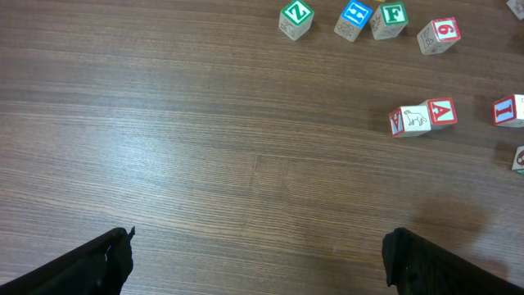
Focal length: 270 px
approach-axis distance from fingertips to the pale wooden cube at (x=410, y=124) (centimetres)	20.1
L/R of the pale wooden cube at (x=410, y=124) w.r.t. gripper	right
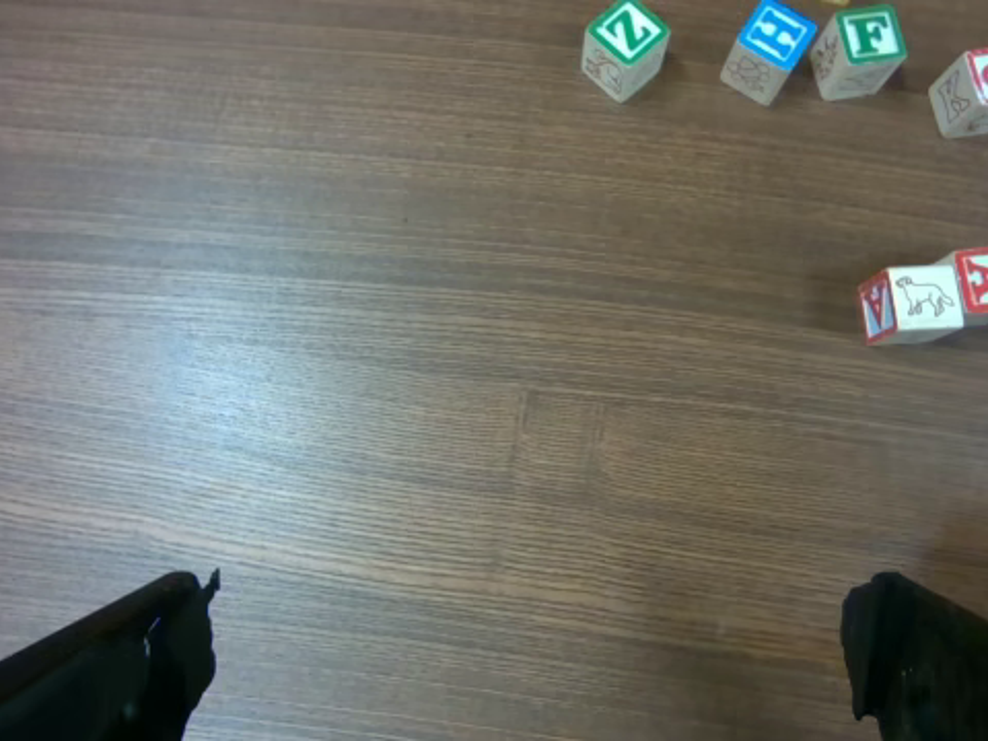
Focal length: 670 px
approach-axis distance from fingertips to the pale wooden cube at (x=912, y=311) (centimetres)	20.1
L/R of the pale wooden cube at (x=912, y=311) w.r.t. gripper	right
